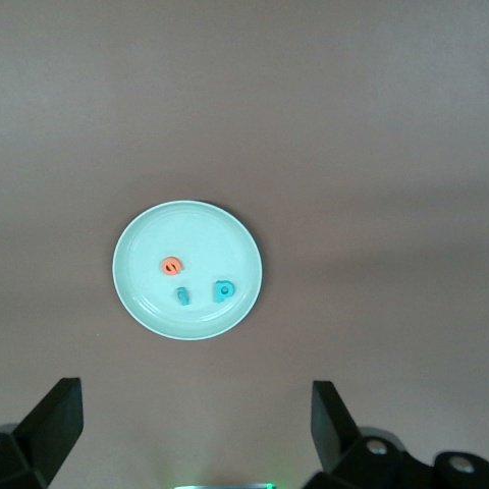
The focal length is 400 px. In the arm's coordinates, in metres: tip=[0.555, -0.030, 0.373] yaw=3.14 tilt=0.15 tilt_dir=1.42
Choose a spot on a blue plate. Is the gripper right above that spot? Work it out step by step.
Blue plate: pixel (198, 303)
Spot straight below the gripper: (221, 218)
Offset right in the image: about -0.036 m
Offset up in the image: about -0.125 m
Image right, in the arm's axes = (cos(yaw), sin(yaw)) = (cos(3.14), sin(3.14)) = (-1.000, 0.002)
Image up, in the arm's axes = (-sin(yaw), cos(yaw)) = (-0.002, -1.000)
Move = offset right * image right + offset up * image up = -0.036 * (-1.000, 0.002) + (-0.125) * (-0.002, -1.000) = (0.036, 0.125) m
Goal = tip + move = (0.555, -0.030) + (0.036, 0.125) = (0.591, 0.095) m
Length of the move = sqrt(0.036^2 + 0.125^2) = 0.130 m
Lined up (within 0.02 m)? 0.130 >= 0.02, so no
